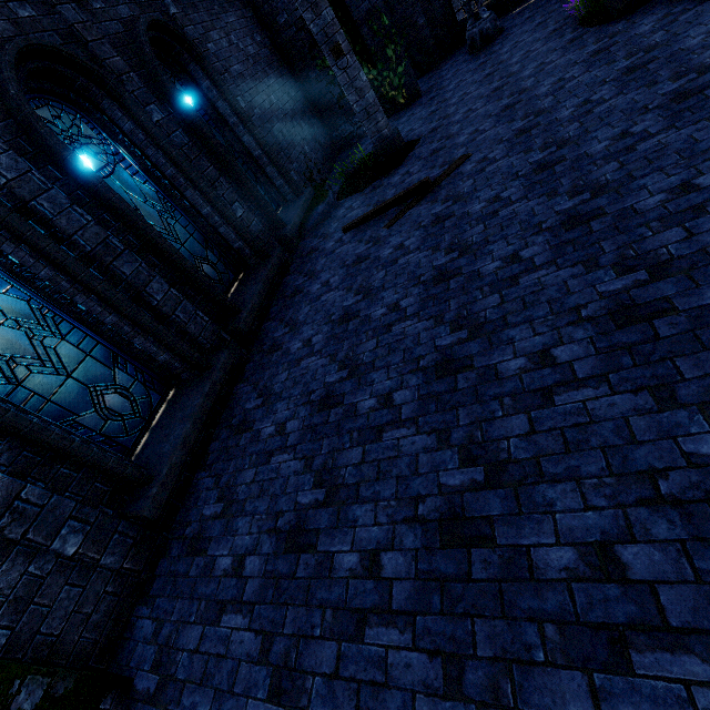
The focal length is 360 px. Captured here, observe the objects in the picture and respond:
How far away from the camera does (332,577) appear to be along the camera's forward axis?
9.13 ft

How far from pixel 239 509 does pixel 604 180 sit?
17.8 feet

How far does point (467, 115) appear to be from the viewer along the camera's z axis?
777 centimetres

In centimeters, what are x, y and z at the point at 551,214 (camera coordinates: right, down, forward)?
(225, -160, 405)

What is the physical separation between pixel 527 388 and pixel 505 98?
23.4 feet

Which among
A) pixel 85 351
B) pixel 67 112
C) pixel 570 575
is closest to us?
pixel 570 575

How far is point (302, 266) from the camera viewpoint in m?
7.66

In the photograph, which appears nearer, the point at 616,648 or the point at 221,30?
the point at 616,648

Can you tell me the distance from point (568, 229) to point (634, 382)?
2034 mm

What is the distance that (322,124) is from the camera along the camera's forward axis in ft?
40.9

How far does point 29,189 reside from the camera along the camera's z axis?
412 cm

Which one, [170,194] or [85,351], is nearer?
[85,351]

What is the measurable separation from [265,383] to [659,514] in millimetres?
4561

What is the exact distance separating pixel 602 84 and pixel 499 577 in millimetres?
6801

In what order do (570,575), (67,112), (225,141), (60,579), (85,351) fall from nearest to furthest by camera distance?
(570,575)
(60,579)
(85,351)
(67,112)
(225,141)

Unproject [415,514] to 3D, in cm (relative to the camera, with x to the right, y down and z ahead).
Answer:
(46, 122, 272)

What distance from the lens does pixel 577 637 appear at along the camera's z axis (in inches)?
71.7

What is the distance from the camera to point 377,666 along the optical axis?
224 cm

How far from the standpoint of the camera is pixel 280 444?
13.8 ft

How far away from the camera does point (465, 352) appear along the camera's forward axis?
348 cm

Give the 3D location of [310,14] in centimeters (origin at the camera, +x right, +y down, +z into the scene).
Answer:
(-89, -670, 700)

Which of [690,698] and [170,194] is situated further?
[170,194]

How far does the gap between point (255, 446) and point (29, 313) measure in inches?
120
